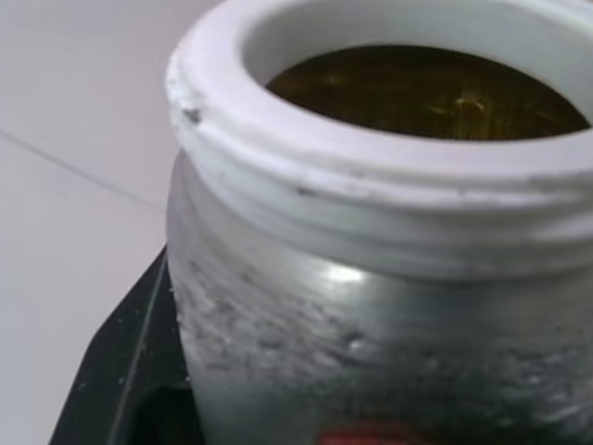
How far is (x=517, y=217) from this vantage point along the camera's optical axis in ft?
0.171

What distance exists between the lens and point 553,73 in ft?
0.205

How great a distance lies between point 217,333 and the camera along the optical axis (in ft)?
0.190

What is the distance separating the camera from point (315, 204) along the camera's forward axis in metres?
0.051

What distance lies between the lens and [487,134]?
70mm

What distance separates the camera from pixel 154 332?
0.066 m

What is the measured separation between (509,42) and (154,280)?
4.8cm

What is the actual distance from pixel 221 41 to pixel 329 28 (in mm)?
12

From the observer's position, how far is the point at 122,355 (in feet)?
0.211

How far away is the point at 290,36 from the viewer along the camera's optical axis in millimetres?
61

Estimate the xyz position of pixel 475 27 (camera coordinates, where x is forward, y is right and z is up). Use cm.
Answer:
(6.3, 1.9, 2.1)

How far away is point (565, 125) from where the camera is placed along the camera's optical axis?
6.5 cm

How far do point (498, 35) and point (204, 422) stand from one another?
1.97 inches

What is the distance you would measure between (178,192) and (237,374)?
1.8cm

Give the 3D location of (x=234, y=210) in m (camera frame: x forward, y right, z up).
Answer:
(0.055, -0.005, 0.001)

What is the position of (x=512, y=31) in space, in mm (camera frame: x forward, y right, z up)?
(62, 23, 20)
